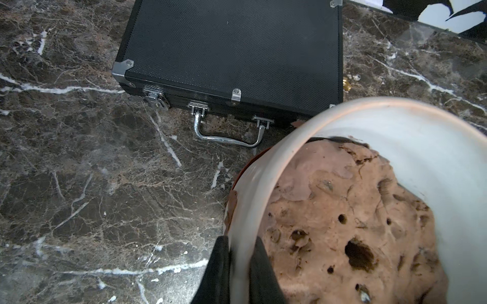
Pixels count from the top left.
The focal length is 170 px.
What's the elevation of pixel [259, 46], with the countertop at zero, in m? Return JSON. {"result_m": 0.060}
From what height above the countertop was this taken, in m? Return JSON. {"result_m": 0.253}
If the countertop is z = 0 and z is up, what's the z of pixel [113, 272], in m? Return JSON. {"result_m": 0.000}
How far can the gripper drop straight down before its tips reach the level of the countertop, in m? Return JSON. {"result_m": 0.150}
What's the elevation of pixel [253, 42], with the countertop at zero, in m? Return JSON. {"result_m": 0.060}
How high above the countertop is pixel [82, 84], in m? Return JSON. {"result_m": 0.000}
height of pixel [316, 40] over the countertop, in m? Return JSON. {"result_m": 0.060}
